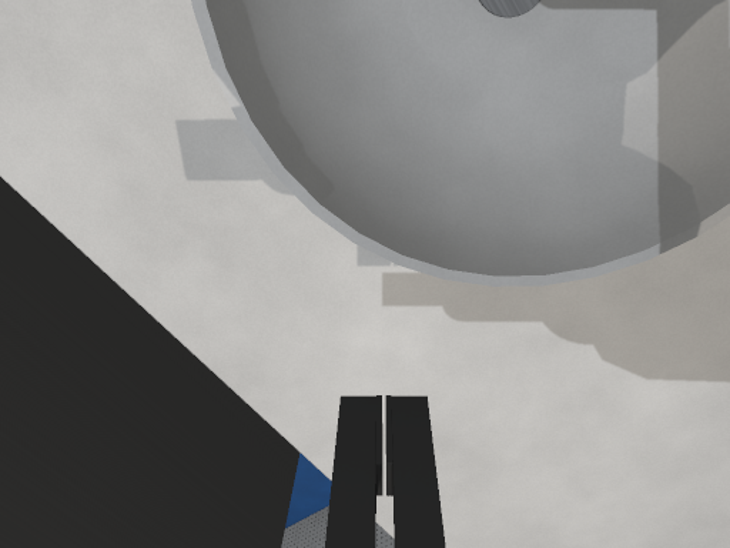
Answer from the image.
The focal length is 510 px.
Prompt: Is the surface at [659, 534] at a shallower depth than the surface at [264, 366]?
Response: no

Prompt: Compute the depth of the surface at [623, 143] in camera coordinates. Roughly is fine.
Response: 0.14 meters

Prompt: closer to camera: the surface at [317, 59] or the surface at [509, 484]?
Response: the surface at [317, 59]

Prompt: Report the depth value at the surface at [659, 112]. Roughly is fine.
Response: 0.14 meters

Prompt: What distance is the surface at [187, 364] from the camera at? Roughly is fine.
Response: 0.72 meters

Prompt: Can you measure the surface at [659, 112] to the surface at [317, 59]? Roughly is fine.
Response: 0.09 meters

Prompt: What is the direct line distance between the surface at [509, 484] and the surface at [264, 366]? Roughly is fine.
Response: 0.12 meters

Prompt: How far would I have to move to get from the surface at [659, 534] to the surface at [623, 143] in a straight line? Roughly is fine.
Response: 0.19 meters

